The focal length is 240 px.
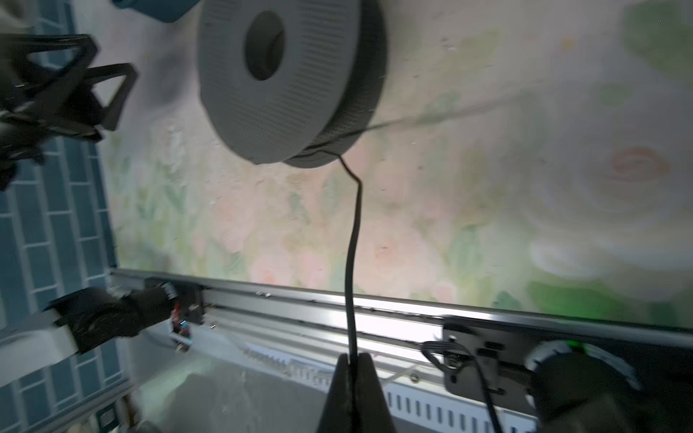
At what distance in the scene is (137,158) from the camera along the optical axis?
478mm

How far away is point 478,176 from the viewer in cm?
21.5

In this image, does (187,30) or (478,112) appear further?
(187,30)

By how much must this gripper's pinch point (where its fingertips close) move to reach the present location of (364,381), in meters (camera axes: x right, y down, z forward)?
(0.005, -0.005, -0.017)

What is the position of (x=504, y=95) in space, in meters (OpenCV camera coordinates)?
(0.123, -0.100, 0.198)

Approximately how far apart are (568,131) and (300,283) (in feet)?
1.006

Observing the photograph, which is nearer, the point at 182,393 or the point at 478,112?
the point at 478,112

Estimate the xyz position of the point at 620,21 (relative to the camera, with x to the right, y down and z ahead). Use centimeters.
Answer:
(18.0, -13.0, 16.4)

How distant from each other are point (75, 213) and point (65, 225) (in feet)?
0.108

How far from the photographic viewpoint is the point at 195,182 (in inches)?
15.85

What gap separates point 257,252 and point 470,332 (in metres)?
0.286

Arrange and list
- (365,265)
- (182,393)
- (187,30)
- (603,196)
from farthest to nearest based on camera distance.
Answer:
(182,393) → (187,30) → (365,265) → (603,196)

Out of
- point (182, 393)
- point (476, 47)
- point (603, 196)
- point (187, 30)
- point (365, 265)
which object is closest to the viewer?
point (603, 196)

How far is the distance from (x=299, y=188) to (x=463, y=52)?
21.1 centimetres

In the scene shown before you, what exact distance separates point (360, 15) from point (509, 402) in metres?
0.326

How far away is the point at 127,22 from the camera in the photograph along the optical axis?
42.6 cm

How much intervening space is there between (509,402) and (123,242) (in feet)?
2.493

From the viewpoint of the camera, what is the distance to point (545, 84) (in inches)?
7.31

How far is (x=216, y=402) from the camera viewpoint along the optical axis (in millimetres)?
462

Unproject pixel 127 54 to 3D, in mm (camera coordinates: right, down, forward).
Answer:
(-407, -292, 442)

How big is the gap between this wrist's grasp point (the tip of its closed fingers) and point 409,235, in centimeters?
17.3

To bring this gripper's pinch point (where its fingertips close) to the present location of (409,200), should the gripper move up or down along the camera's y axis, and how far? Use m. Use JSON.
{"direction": "up", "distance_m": 0.075}

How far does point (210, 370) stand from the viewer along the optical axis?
456mm

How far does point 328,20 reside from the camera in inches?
7.39

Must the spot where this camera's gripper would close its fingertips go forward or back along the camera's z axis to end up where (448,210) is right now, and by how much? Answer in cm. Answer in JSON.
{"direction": "forward", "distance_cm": 13.6}

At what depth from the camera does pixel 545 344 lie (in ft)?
0.653
